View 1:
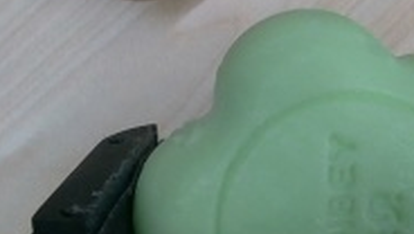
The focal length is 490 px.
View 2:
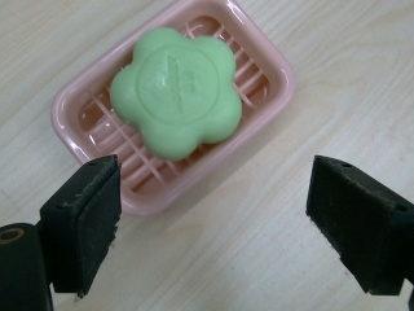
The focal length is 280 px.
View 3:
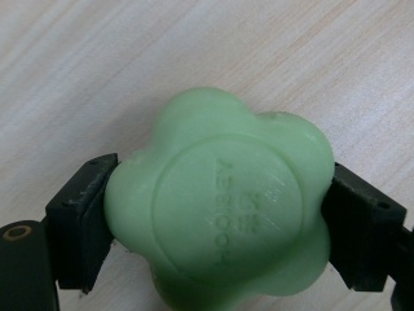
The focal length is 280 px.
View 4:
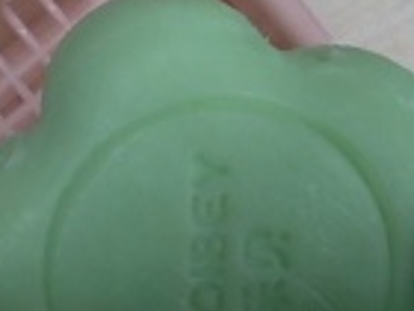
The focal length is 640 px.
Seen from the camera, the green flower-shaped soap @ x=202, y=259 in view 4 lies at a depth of 3 inches.
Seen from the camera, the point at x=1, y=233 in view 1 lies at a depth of 7 inches.
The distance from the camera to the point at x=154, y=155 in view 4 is 3 inches.
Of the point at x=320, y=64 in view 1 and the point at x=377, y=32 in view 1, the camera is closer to the point at x=320, y=64 in view 1.
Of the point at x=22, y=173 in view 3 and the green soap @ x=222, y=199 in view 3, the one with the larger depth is the point at x=22, y=173 in view 3.
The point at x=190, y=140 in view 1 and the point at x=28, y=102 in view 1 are 5 inches apart.
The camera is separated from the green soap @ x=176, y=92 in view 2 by 5 inches.
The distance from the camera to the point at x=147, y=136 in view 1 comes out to 4 inches.
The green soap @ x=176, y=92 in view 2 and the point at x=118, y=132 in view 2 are 2 inches apart.
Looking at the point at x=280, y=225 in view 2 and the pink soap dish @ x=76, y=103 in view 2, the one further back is the point at x=280, y=225 in view 2.
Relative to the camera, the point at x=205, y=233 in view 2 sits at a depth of 7 inches.
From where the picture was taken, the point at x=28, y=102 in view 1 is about 7 inches away.
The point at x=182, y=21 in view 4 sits 3 inches from the camera.
